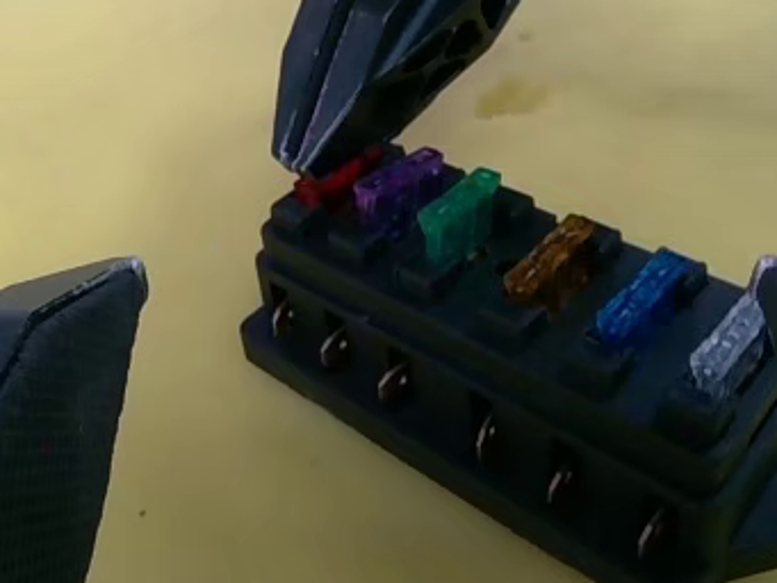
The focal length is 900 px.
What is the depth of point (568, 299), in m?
0.147
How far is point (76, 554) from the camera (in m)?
0.079
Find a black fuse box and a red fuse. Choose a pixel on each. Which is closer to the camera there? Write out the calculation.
Black fuse box: pixel (666, 490), depth ≈ 12.5 cm
Red fuse: pixel (326, 192), depth ≈ 16.5 cm
Compare the depths: 12.5 < 16.5
Closer: black fuse box
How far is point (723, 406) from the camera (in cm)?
12.2
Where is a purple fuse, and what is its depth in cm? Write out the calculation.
Position in the image: (406, 183)
Edge pixels: (361, 217), (440, 177)
Size in the image = √((440 − 361)² + (217 − 177)²) = 89 px
Actual size ≈ 1.7 cm
Depth = focal length × actual size / size in the image = 900 × 1.7 / 89 = 17.2 cm
